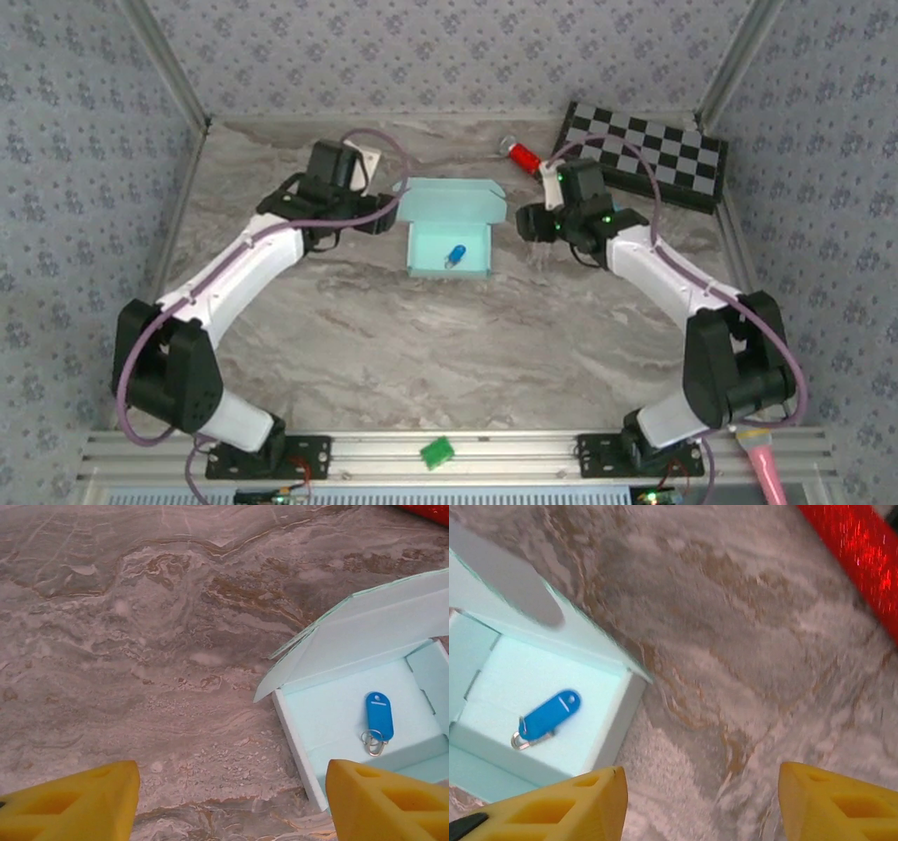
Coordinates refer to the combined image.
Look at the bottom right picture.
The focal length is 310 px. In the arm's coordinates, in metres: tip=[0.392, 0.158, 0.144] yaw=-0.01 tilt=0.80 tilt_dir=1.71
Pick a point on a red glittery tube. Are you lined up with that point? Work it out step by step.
Red glittery tube: at (865, 559)
Where the gripper would land if lowered straight down: (730, 776)
Error right in the picture ≈ 0.102 m
Error up in the picture ≈ 0.138 m
Picture right, in the arm's axes = (cos(yaw), sin(yaw)) = (cos(-0.01), sin(-0.01)) = (1.000, -0.010)
Picture up, in the arm's axes = (-sin(yaw), cos(yaw)) = (0.010, 1.000)
Move = error right × picture right + error up × picture up = 0.102 × (1.000, -0.010) + 0.138 × (0.010, 1.000) = (0.103, 0.137) m
Goal = tip + move = (0.392, 0.158) + (0.103, 0.137) = (0.495, 0.295) m
Length of the move = √(0.103² + 0.137²) = 0.171 m
Lined up (within 0.02 m)? 0.171 ≥ 0.02, so no
